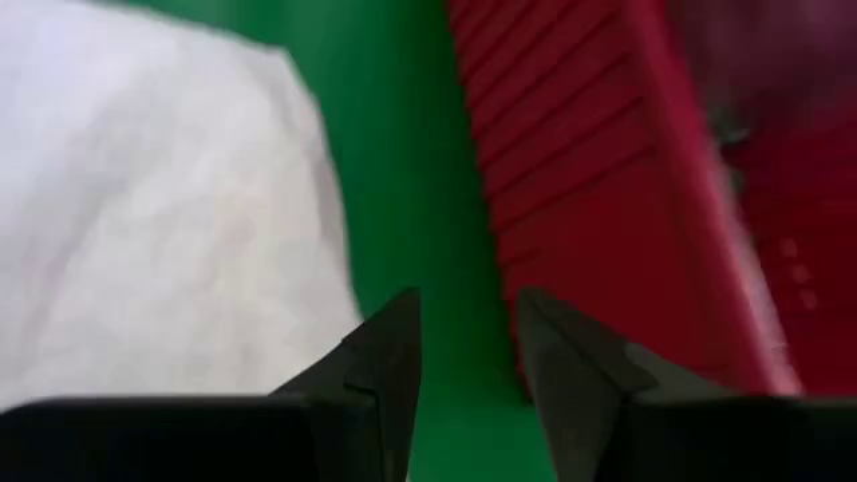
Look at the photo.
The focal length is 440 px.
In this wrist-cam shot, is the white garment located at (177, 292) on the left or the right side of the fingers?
left
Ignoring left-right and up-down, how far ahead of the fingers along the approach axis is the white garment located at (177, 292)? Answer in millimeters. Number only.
84
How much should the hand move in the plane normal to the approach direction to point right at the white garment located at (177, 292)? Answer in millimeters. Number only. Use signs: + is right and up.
[-129, -37]
